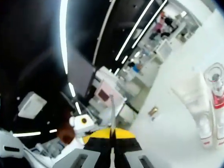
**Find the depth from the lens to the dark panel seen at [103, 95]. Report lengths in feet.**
about 2.7 ft

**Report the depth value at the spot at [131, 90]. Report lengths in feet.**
about 12.1 ft

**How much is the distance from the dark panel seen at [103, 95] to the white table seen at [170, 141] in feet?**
about 2.3 ft

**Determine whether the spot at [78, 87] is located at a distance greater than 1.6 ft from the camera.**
yes

